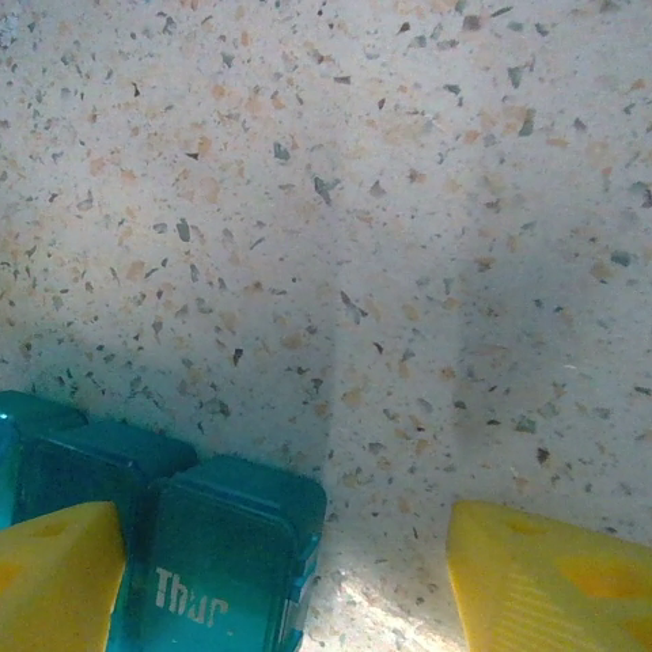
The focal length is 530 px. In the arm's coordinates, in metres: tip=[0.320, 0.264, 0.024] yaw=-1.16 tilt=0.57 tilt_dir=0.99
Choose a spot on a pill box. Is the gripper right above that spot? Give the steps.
Pill box: at (227, 557)
Going straight down, the gripper lands at: (284, 528)
Offset right in the image ≈ -0.008 m
Offset up in the image ≈ -0.004 m
Image right, in the arm's axes = (cos(yaw), sin(yaw)) = (cos(-1.16), sin(-1.16)) = (0.399, -0.917)
Image up, in the arm's axes = (-sin(yaw), cos(yaw)) = (0.917, 0.399)
Move = offset right · image right + offset up · image up = -0.008 · (0.399, -0.917) + (-0.004) · (0.917, 0.399) = (-0.007, 0.006) m
New position = tip + move = (0.320, 0.264) + (-0.007, 0.006) = (0.313, 0.270) m
Length of the move = √((-0.007)² + 0.006²) = 0.009 m
Lined up (within 0.02 m)? 0.009 < 0.02, so yes
